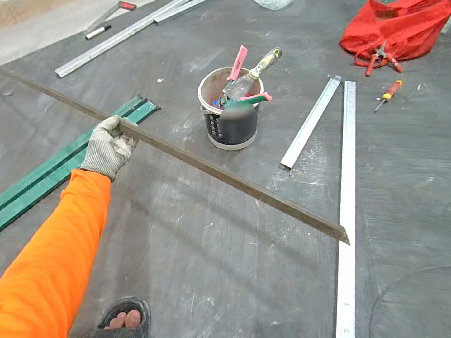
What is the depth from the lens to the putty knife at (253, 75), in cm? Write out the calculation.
Opposite edges: (221, 97), (281, 50)
Actual span across the line of sight ≈ 21.8 cm
Apparent span = √((281 − 221)² + (97 − 50)²) = 76 px
Focal length ≈ 220 px
Depth = focal length × actual span / apparent span = 220 × 21.8 / 76 = 63.1 cm
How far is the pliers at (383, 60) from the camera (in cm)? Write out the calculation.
Opposite edges: (365, 70), (403, 70)
Actual span across the line of sight ≈ 15.2 cm
Apparent span = 403 − 365 = 38 px
Depth = focal length × actual span / apparent span = 220 × 15.2 / 38 = 88.0 cm
